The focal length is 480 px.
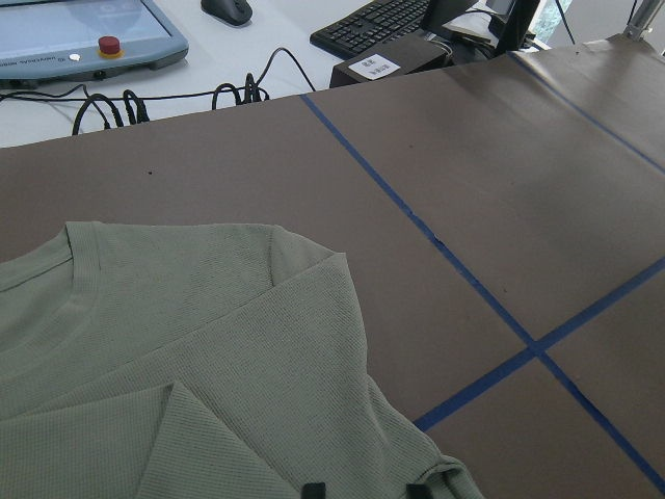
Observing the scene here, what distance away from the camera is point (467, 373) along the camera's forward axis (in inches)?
15.03

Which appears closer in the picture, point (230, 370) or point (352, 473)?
point (352, 473)

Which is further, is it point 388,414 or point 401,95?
point 401,95

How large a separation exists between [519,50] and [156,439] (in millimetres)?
842

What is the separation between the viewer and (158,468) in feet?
0.957

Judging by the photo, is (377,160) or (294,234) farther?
(377,160)

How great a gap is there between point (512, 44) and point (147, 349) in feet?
2.625

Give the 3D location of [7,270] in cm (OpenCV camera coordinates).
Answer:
(-24.5, 1.4, 36.2)

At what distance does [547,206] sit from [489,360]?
9.39 inches

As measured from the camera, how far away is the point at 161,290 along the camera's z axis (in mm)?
377

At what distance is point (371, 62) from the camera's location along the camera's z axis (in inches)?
30.23

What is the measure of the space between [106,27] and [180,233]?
53.7cm

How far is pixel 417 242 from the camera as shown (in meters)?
0.469

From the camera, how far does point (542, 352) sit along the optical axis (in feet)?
1.344

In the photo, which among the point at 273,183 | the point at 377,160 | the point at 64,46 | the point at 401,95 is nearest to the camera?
the point at 273,183

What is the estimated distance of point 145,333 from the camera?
352 mm

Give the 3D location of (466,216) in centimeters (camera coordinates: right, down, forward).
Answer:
(14.0, -3.7, 50.9)

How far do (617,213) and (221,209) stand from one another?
453 mm

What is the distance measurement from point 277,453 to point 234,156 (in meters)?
0.306

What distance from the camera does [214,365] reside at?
0.344m

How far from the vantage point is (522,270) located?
18.55 inches

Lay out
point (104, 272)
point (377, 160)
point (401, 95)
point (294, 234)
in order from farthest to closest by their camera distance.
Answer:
point (401, 95) > point (377, 160) > point (294, 234) > point (104, 272)

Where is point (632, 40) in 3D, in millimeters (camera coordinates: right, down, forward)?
(611, -433, 980)
